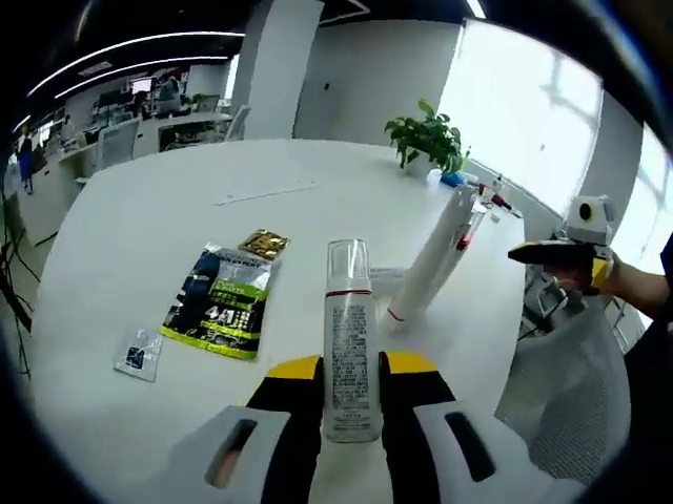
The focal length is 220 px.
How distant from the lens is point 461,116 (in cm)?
182.8

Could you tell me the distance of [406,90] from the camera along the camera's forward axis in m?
2.076

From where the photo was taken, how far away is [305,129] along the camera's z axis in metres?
3.281

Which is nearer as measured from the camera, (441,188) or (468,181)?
(441,188)

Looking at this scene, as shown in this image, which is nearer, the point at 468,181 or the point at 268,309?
the point at 268,309

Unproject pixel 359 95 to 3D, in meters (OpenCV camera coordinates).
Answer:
(0.252, -2.141, 2.484)

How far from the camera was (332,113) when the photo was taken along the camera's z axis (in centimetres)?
285.4

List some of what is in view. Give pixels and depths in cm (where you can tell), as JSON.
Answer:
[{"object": "small clear packet", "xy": [137, 353]}, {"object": "small gold sachet", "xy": [265, 244], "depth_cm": 33.3}, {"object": "potted green plant", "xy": [426, 137], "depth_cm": 81.0}, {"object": "white round table", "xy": [158, 200], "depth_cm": 36.5}]

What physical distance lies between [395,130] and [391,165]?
0.604 feet

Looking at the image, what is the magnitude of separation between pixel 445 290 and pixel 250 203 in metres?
0.414

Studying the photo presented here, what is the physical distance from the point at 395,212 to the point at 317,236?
0.260 meters

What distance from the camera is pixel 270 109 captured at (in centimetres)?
234.2

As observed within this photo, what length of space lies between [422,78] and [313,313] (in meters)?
2.843

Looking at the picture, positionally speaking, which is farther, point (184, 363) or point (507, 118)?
point (507, 118)

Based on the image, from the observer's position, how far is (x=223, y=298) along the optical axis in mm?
232

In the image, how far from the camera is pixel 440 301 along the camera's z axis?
32.3 cm

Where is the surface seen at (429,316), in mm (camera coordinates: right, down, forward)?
(128, 94, 293)

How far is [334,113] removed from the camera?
2837 mm
